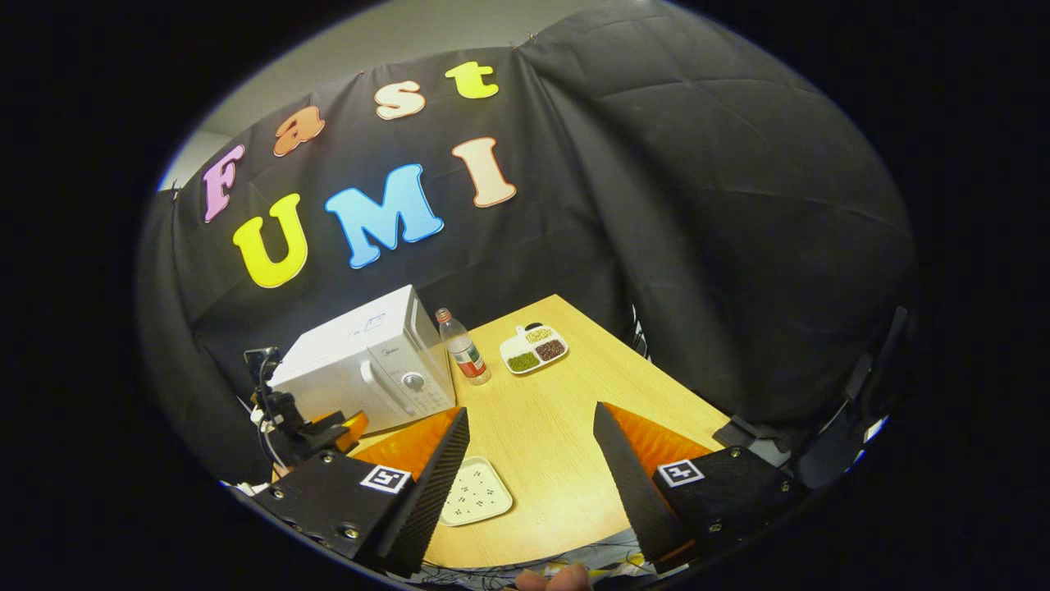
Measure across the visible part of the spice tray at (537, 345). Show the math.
Physical size ≈ 15.4 cm
Edge pixels: (503, 359), (558, 333)
Apparent size = √((558 - 503)² + (359 - 333)²) = 61 px
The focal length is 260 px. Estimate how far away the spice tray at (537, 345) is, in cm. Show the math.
Depth = focal length · physical size / apparent size = 260 · 15.4 / 61 = 65.6 cm
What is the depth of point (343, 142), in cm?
58.0
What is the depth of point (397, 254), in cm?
76.3
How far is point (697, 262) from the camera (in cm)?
59.2
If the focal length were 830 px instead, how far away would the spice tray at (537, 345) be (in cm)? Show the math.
Depth = focal length · physical size / apparent size = 830 · 15.4 / 61 = 209.5 cm
